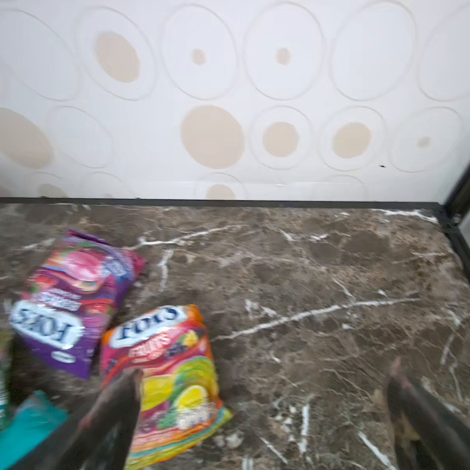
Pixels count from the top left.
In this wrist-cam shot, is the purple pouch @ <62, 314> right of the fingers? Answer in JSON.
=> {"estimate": false}
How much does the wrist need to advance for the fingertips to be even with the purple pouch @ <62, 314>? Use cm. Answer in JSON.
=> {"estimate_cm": 17.3}
